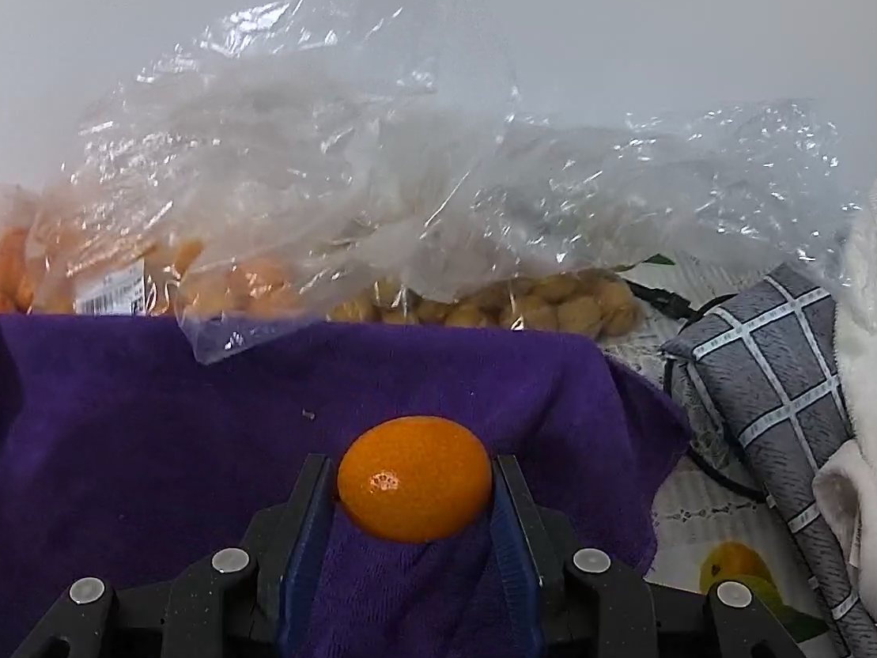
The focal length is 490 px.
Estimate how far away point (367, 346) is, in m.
0.195
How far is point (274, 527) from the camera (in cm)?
8.7
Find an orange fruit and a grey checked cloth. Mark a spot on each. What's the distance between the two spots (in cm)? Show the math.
Orange fruit: at (416, 478), depth ~ 10.2 cm
Grey checked cloth: at (758, 361), depth ~ 17.4 cm
Gap across the image ~ 15.2 cm
Depth gap = 17.4 - 10.2 = 7.2 cm
Total distance = sqrt(gap across the image**2 + depth gap**2) = sqrt(15.2**2 + 7.2**2) = 16.8 cm
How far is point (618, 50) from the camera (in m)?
0.222
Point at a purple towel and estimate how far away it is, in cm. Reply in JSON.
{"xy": [113, 457], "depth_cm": 18.7}
